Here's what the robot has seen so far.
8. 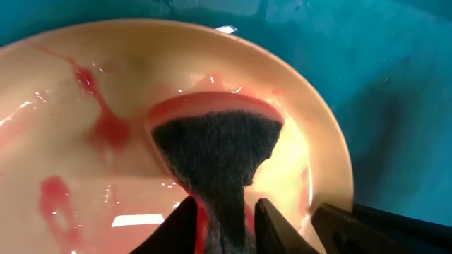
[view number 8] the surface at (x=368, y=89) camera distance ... 5.1 in
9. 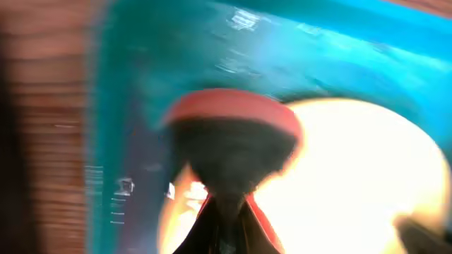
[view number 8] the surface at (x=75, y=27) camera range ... 3.2 in
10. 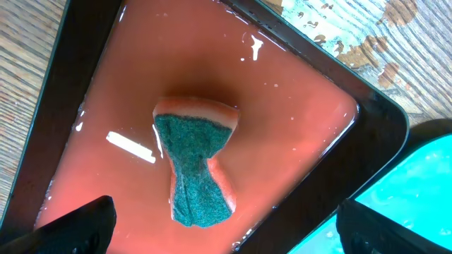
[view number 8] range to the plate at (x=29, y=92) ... 3.4 in
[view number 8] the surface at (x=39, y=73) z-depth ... 3.3 in
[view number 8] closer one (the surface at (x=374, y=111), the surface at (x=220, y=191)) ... The surface at (x=220, y=191)
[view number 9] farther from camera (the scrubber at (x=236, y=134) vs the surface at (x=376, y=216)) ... The surface at (x=376, y=216)
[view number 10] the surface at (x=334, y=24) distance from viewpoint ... 5.7 in
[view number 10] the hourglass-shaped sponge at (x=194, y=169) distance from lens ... 6.0 in
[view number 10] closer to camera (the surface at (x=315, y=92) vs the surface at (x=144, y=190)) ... The surface at (x=315, y=92)
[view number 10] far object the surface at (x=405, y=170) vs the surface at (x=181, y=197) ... The surface at (x=405, y=170)
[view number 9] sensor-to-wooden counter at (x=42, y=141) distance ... 5.1 in
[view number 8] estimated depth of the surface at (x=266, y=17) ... 4.1 in
